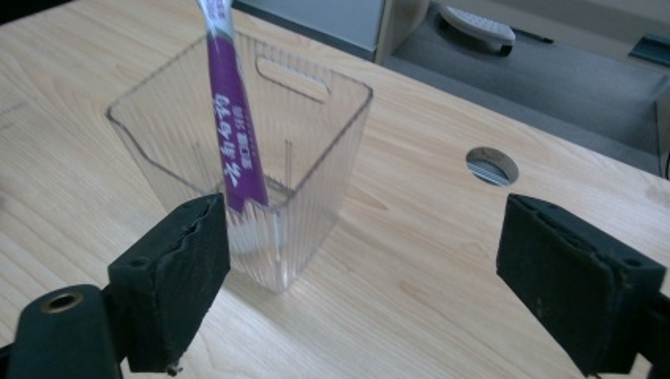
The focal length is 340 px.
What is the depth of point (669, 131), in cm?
131.4
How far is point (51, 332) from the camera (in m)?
0.052
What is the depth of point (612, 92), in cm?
150.4
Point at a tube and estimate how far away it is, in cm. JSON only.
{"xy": [234, 119], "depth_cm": 19.2}
